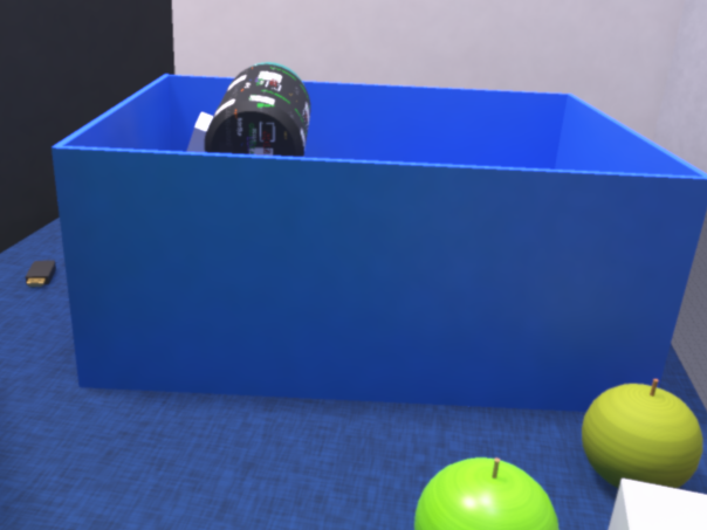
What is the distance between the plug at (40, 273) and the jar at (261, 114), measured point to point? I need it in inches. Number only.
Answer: 11.1
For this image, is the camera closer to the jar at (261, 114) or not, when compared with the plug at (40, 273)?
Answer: yes
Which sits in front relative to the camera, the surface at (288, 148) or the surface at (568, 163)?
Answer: surface at (288, 148)
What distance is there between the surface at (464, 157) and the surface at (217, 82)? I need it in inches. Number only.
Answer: 10.1
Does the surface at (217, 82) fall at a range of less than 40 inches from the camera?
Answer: yes
